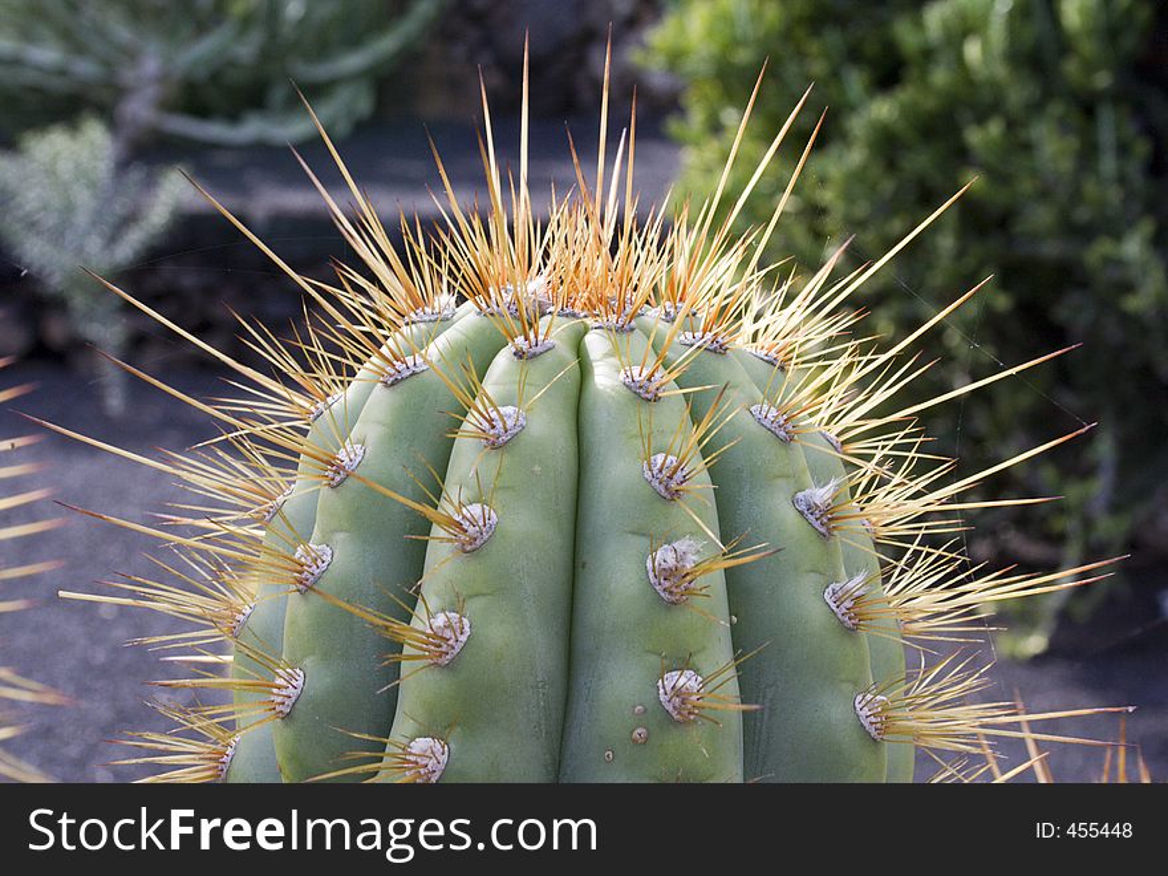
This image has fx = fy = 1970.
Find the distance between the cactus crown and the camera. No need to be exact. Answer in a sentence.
The camera is 0.49 m from the cactus crown.

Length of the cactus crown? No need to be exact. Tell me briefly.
Around 0.25 m long.

